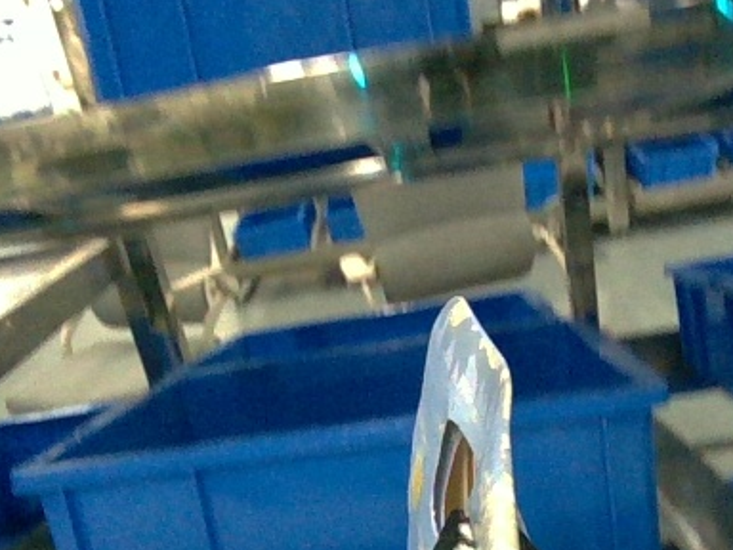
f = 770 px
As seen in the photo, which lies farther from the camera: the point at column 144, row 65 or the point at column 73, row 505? the point at column 144, row 65
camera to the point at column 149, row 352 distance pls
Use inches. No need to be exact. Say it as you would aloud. forty-eight inches
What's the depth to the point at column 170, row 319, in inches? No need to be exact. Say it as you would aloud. forty-seven inches
